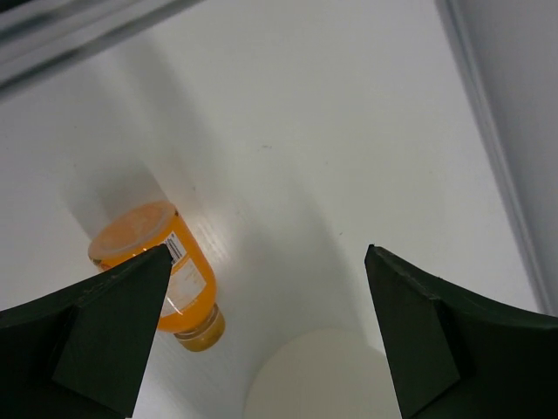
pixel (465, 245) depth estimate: 42 centimeters
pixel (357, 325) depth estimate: 37 centimeters
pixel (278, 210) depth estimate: 32 centimeters
